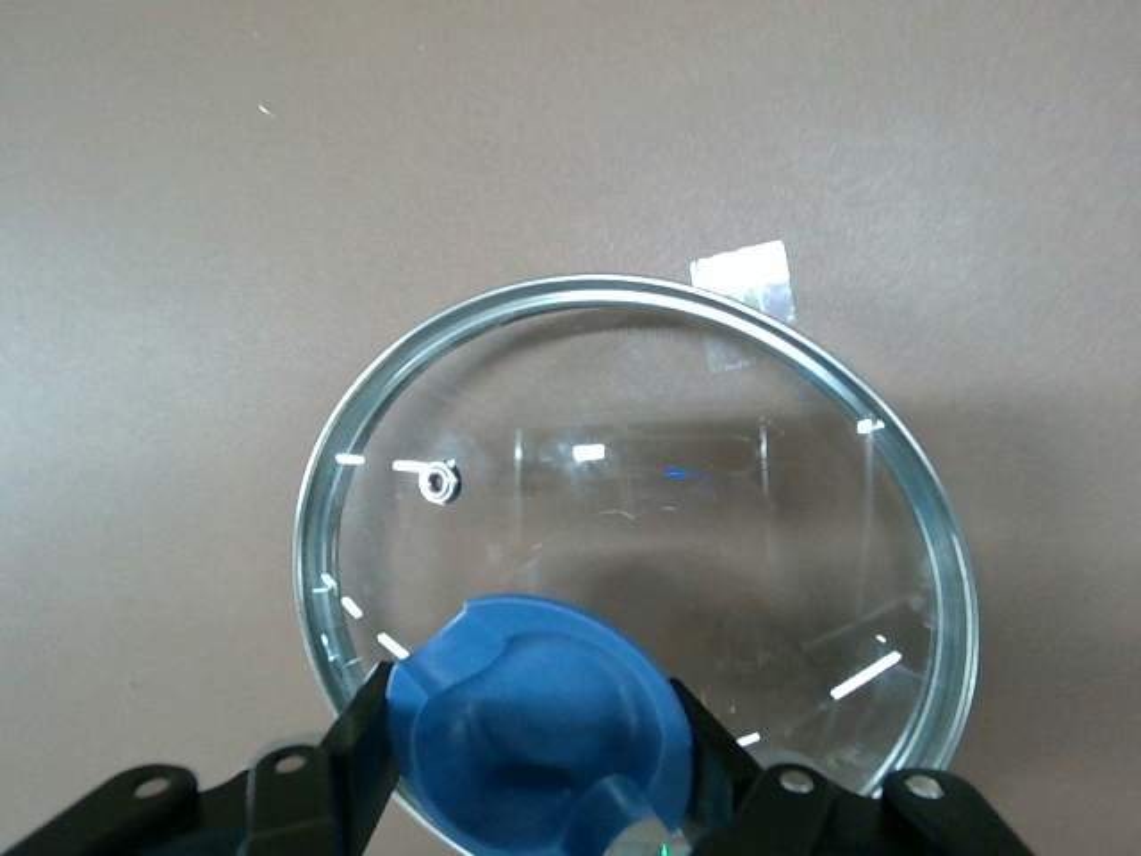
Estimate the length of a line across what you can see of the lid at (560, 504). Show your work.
True size ≈ 17.0 cm
Opposite edges: (309, 464), (969, 570)
Apparent size = √((969 − 309)² + (570 − 464)²) = 668 px
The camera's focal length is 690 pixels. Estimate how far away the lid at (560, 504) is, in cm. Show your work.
Distance = focal length × true size / apparent size = 690 × 17.0 / 668 = 17.6 cm
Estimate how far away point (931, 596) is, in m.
0.165
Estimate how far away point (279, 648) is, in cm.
22.8
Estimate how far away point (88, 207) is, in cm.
22.9
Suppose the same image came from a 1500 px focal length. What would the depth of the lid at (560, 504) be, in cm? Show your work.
Distance = focal length × true size / apparent size = 1500 × 17.0 / 668 = 38.2 cm
